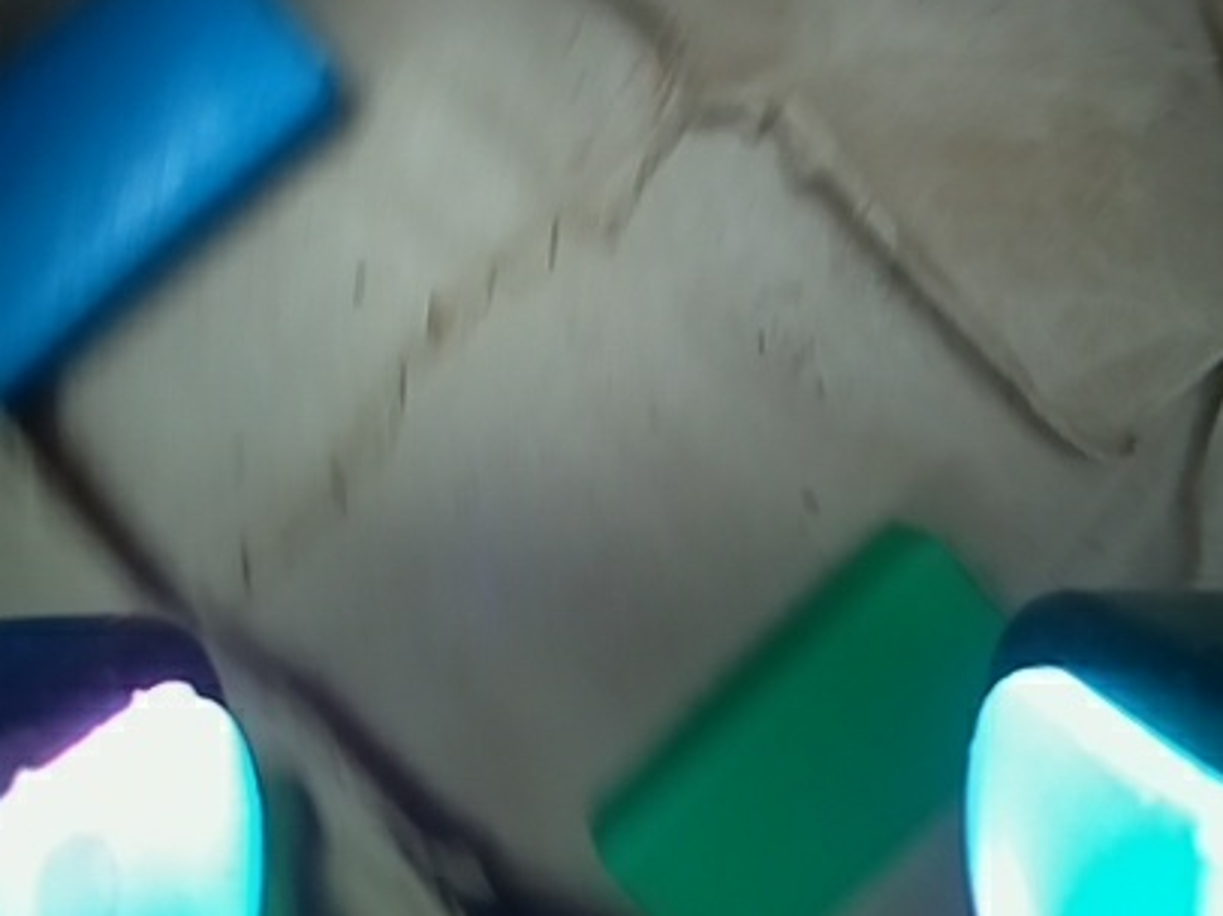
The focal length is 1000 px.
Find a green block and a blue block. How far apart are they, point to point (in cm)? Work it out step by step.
Green block: at (805, 790), depth ≈ 13.4 cm
Blue block: at (91, 155), depth ≈ 12.8 cm
Difference across the image ≈ 12.8 cm
Depth difference = 13.4 − 12.8 = 0.6 cm
Distance = √(difference across the image² + depth difference²) = √(12.8² + 0.6²) = 12.8 cm
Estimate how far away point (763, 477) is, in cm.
14.8
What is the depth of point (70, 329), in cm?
13.0
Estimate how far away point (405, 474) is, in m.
0.143
